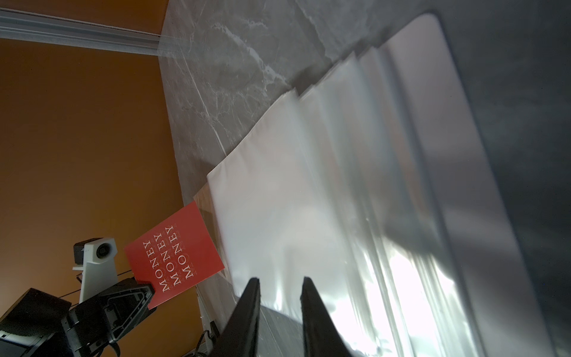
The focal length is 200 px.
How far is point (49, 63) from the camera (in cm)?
48.6
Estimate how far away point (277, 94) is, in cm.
15.5
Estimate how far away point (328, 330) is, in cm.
6.4
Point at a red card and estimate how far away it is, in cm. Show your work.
Position in the image: (173, 257)
Edge pixels: (156, 226), (189, 288)
Size in pixels = √((189 - 156)² + (288 - 226)²) = 70 px
Physical size ≈ 9.3 cm
Distance from the camera = focal length · physical size / size in pixels = 200 · 9.3 / 70 = 26.6 cm
